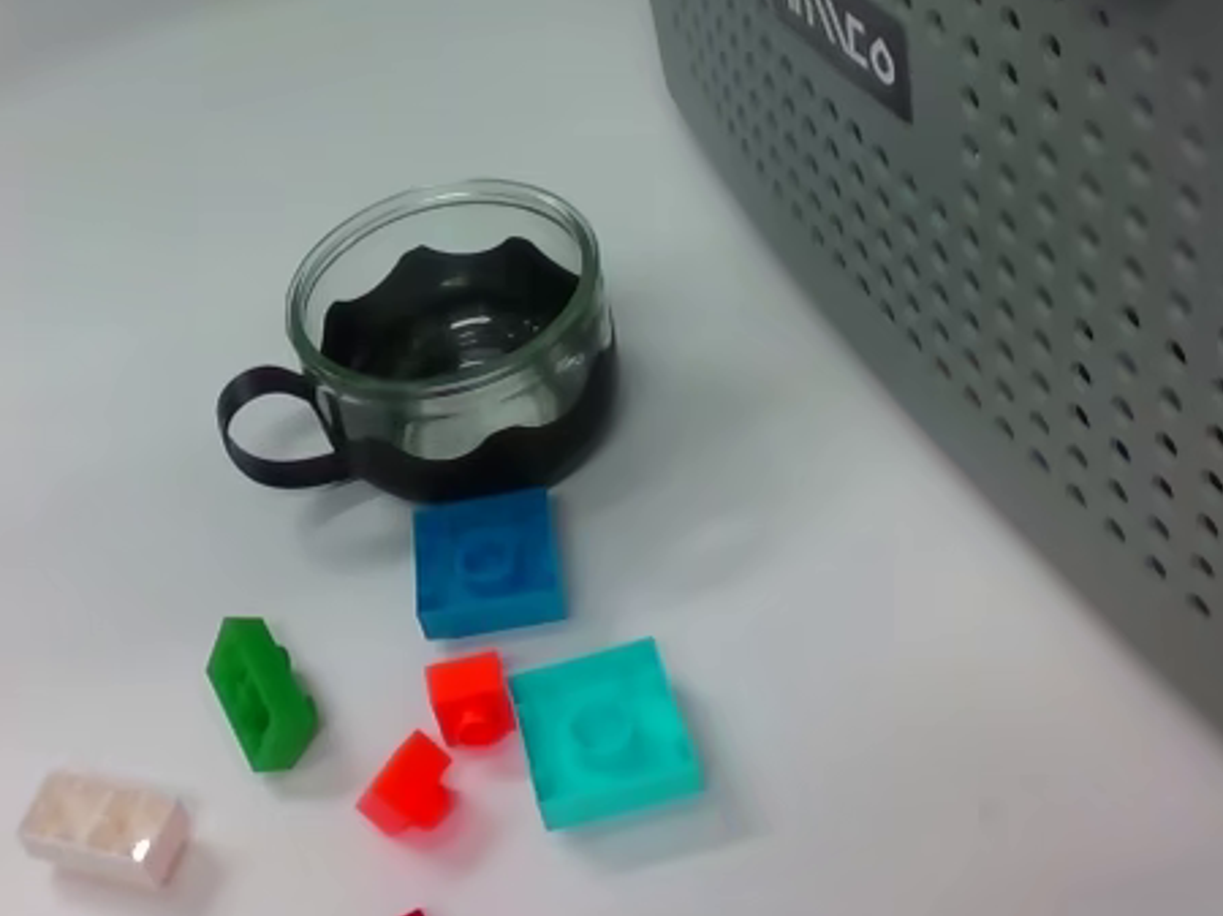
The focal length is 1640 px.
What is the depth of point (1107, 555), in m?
0.305
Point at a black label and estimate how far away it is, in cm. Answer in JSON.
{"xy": [857, 36], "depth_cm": 31.8}
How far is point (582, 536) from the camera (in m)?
0.376
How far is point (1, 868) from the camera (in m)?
0.349
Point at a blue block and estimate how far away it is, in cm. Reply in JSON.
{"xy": [485, 553], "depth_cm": 36.7}
